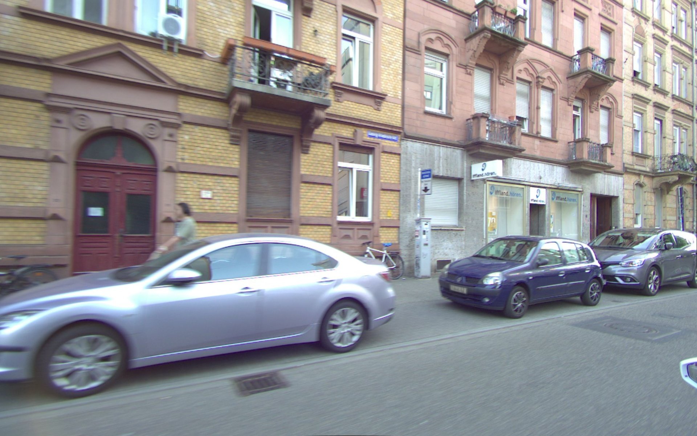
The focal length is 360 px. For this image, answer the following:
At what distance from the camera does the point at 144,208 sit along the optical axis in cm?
789

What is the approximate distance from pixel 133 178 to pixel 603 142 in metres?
17.6

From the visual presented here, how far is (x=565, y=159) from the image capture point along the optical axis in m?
15.0

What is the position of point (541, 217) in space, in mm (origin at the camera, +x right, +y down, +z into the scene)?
(7713, -105, 14516)

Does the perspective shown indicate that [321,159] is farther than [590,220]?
No

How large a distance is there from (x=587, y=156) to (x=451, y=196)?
8.39 meters

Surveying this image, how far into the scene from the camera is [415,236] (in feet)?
34.8

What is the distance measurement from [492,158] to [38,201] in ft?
38.0

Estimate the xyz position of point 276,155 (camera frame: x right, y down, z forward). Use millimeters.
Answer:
(-1926, -1619, 9257)

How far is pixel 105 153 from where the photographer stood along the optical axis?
7.61 metres

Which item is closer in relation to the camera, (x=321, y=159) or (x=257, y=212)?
(x=257, y=212)

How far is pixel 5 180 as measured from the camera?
6.59 m

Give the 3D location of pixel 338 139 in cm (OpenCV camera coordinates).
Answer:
(-36, -219, 999)

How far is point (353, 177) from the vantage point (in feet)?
41.3

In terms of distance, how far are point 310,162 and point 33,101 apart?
570cm

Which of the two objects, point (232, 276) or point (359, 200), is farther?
point (359, 200)

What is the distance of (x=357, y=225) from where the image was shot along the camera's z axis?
1031 cm

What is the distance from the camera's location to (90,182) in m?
7.45

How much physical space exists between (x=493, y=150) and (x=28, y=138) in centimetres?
1239

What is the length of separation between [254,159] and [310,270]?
5336 millimetres

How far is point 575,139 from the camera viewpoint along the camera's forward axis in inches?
581

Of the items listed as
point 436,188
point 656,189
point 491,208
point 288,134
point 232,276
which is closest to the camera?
point 232,276

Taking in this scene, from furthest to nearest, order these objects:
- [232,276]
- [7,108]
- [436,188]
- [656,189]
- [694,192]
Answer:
[694,192] > [656,189] > [436,188] > [7,108] > [232,276]
